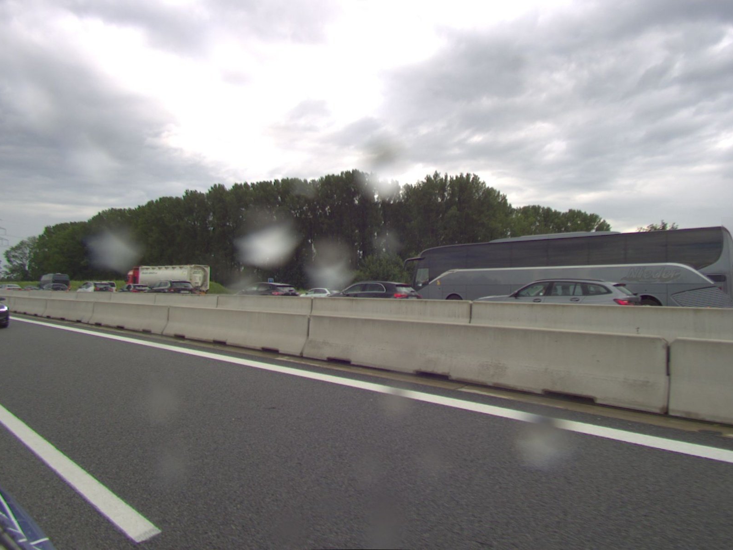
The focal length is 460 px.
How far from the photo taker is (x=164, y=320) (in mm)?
13086

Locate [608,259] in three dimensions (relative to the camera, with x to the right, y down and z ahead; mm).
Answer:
(9533, -594, 18069)

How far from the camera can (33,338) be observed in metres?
12.6

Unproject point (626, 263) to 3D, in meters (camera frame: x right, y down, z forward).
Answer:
(10.04, -0.42, 17.70)

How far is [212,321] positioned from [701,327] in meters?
10.4

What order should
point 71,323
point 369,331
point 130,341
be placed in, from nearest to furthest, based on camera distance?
1. point 369,331
2. point 130,341
3. point 71,323

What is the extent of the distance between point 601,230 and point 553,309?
1018 cm

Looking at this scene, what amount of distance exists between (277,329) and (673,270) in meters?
14.9

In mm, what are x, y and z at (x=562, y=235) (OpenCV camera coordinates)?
(8341, -1613, 19517)

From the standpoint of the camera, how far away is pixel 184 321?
483 inches

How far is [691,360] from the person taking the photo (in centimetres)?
492

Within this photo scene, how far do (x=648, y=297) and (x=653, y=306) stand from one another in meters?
9.50

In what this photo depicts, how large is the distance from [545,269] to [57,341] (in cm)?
1779

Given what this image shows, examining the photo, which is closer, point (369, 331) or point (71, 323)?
point (369, 331)

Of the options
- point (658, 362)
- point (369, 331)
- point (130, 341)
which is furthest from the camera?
point (130, 341)

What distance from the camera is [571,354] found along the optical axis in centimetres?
569

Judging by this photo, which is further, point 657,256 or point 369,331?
point 657,256

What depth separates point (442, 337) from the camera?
698 cm

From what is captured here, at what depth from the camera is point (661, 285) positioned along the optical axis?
16865 millimetres

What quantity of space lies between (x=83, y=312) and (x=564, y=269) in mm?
19354

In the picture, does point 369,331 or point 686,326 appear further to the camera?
point 686,326

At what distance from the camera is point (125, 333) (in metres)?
14.1

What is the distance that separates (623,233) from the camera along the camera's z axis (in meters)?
17.9
